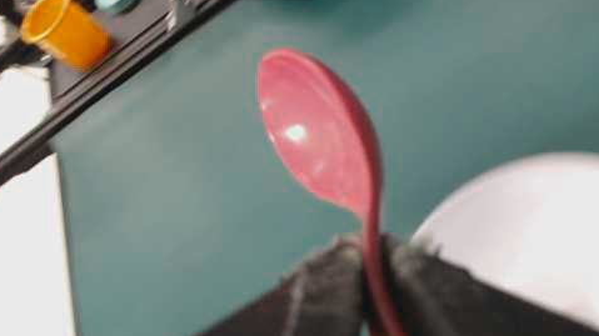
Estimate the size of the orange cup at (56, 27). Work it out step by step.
Actual span ≈ 8.1 cm
Edges: (34, 5), (94, 65)
Apparent span = √((94 − 34)² + (65 − 5)²) = 85 px
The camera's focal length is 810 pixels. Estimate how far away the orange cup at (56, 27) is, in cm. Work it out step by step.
Depth = focal length × actual span / apparent span = 810 × 8.1 / 85 = 77.2 cm
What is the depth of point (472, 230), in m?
0.416
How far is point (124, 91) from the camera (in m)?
0.734
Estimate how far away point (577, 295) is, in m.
0.407
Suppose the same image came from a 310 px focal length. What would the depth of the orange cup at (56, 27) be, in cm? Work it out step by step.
Depth = focal length × actual span / apparent span = 310 × 8.1 / 85 = 29.5 cm
